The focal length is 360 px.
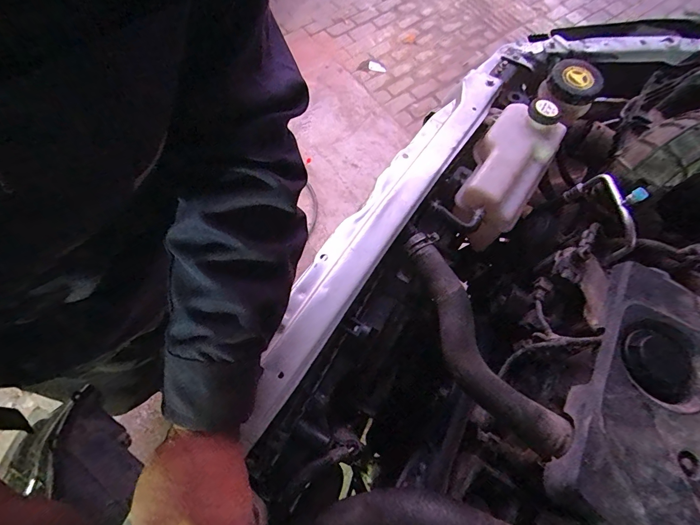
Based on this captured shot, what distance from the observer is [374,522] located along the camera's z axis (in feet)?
1.239

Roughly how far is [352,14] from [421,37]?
506 mm

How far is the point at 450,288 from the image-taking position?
0.450m

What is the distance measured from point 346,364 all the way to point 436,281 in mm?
155

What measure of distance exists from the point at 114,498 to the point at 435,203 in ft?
1.739

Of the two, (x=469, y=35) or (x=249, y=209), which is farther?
(x=469, y=35)

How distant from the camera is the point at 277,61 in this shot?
0.943 ft

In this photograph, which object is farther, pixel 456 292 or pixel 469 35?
pixel 469 35

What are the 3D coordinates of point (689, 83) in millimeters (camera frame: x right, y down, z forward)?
(612, -323, 642)

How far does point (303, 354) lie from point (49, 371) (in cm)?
22.3

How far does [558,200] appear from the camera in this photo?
0.709 metres

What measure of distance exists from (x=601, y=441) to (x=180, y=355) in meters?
0.415

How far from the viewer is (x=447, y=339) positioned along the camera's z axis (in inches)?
17.10

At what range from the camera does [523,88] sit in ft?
2.095

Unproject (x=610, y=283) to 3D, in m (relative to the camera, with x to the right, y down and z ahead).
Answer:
(0.345, 0.028, 0.472)

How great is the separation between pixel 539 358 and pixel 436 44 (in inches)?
95.27

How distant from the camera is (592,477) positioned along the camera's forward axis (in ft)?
1.147

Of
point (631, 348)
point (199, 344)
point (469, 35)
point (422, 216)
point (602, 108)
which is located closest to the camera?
point (199, 344)

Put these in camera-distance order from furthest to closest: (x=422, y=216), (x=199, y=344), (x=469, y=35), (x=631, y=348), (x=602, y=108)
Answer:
(x=469, y=35) > (x=602, y=108) > (x=422, y=216) > (x=631, y=348) > (x=199, y=344)

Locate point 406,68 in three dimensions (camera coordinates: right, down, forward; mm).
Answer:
(364, -1244, 2278)

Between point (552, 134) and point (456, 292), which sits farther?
point (552, 134)

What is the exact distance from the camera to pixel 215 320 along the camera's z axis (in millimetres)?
268

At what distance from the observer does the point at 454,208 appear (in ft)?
1.723
